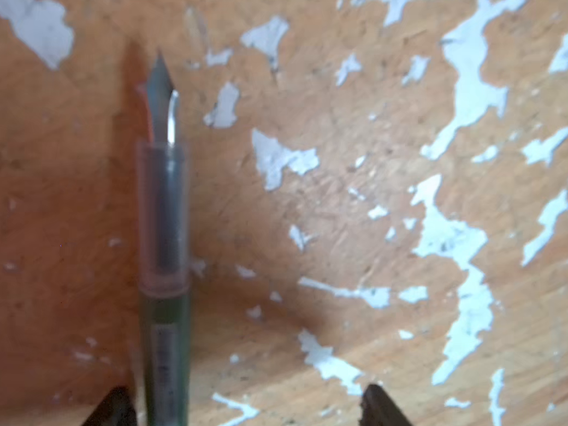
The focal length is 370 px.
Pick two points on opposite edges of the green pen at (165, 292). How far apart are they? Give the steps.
True size ≈ 1.1 cm
Endpoints: (141, 293), (189, 292)
Apparent size = √((189 - 141)² + (293 - 292)²) = 48 px
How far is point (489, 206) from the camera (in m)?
0.10
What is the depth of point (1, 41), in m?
0.07
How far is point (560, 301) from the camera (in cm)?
12.0
